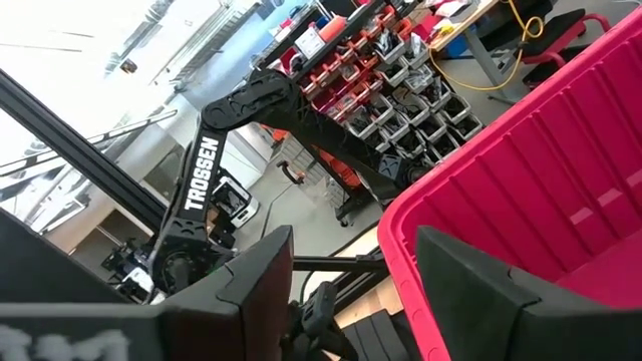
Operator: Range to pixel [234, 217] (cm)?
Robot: It's roughly 520.6 centimeters from the lens.
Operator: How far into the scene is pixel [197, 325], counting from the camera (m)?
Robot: Maybe 0.043 meters.
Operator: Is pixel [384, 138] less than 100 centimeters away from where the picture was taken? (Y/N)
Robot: N
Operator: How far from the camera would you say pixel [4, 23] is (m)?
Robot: It's roughly 2.587 meters from the lens.
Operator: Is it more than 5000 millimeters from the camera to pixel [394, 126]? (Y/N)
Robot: N
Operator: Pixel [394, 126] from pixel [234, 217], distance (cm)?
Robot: About 374.0 centimeters apart.
